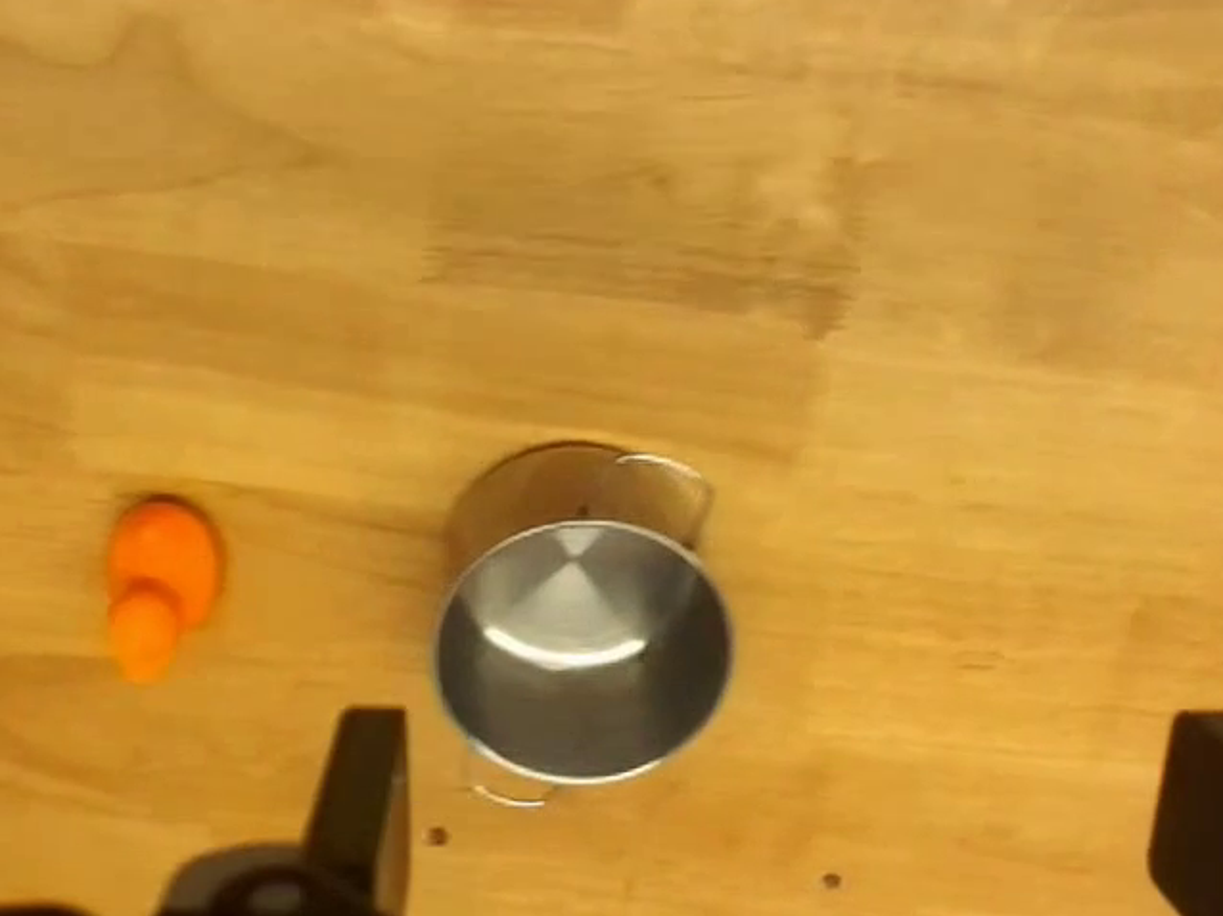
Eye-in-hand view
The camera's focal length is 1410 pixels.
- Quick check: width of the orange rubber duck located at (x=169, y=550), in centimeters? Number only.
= 3.5
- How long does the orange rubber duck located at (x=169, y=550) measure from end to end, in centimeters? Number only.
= 6.0
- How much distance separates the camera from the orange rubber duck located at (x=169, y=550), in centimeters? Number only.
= 46.0
